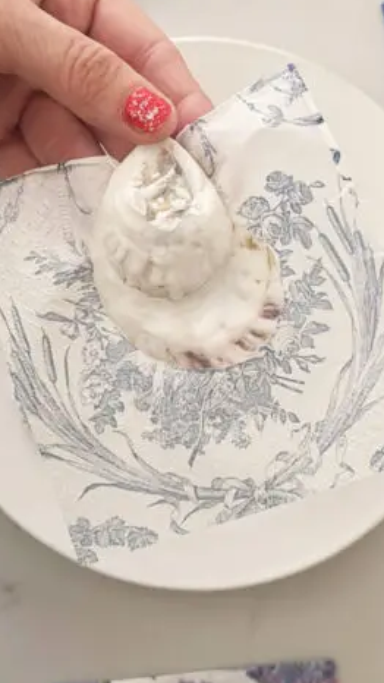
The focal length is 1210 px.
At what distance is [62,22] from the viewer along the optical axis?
2.09ft

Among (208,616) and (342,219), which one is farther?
(208,616)

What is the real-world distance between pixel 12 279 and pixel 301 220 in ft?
0.48

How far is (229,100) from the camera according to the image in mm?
590

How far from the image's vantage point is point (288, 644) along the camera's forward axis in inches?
28.2

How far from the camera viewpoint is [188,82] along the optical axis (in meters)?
0.64

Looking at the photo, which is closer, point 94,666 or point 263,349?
point 263,349

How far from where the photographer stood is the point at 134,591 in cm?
72

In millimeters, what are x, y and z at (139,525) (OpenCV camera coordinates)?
(-26, 93, 614)

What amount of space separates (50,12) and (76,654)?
14.6 inches

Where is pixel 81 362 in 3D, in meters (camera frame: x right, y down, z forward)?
(-0.06, 0.01, 0.61)

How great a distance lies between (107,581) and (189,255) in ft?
0.81

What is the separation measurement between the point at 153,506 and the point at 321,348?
0.12 m

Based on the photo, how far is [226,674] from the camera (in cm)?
71

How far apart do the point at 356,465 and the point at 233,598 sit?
0.17 meters

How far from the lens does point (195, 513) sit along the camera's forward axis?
61cm

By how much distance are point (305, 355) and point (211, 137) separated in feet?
0.38

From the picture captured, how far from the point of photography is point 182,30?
2.48 ft

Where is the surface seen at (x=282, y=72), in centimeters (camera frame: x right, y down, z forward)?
(5, -13, 60)

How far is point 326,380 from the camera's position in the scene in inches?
23.2
